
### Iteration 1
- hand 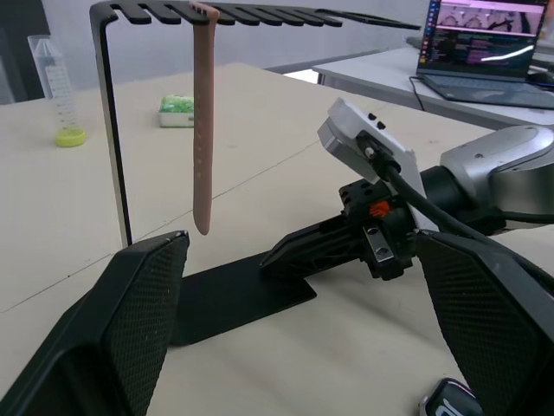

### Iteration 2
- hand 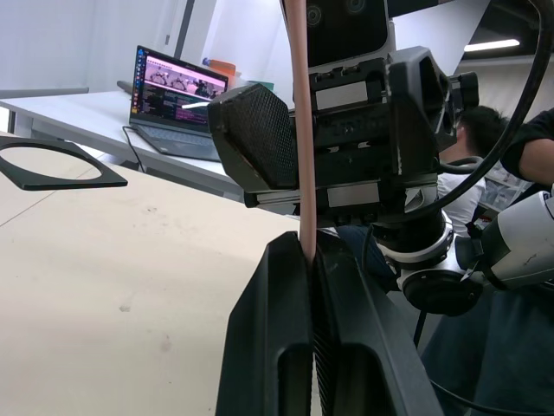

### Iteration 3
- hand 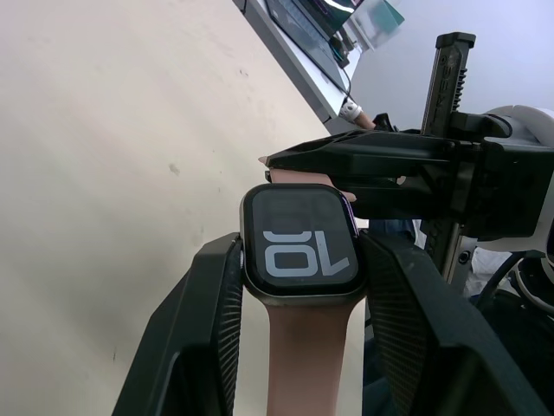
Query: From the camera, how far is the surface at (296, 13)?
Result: Roughly 36.2 inches
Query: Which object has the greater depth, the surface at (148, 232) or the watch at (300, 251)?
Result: The surface at (148, 232)
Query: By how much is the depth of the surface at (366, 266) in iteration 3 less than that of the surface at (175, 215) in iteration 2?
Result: 17.5 inches
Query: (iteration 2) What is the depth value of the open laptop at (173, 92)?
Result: Roughly 45.8 inches
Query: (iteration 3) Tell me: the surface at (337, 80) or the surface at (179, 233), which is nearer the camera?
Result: The surface at (179, 233)
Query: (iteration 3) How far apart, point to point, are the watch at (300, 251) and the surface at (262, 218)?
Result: Roughly 0.6 inches
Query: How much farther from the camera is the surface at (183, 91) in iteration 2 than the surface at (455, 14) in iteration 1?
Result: 8.6 inches
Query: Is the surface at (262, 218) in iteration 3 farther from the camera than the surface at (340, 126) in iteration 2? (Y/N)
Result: N
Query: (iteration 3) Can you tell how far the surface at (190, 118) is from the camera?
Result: Roughly 10.8 inches
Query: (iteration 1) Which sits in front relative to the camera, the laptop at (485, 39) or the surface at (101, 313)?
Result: The surface at (101, 313)
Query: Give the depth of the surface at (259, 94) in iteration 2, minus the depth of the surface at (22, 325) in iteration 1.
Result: -5.1 inches
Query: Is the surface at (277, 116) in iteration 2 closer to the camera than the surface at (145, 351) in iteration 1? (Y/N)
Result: N
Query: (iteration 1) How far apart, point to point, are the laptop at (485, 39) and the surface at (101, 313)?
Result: Roughly 47.8 inches
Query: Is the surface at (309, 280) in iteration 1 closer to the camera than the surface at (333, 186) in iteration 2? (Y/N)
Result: N
